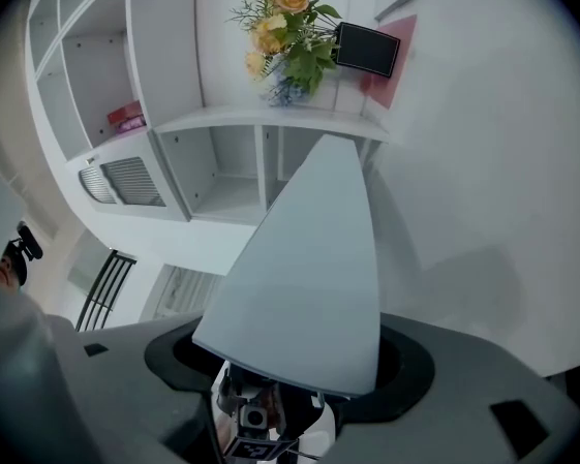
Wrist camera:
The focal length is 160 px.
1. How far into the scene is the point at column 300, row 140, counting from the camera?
48.3 centimeters
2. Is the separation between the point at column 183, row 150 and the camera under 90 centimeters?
Yes
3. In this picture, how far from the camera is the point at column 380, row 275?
25.7 centimeters
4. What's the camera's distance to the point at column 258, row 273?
7.8 centimeters
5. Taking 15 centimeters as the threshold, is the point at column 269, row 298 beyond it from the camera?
No
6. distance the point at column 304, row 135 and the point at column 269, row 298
53.8 centimeters
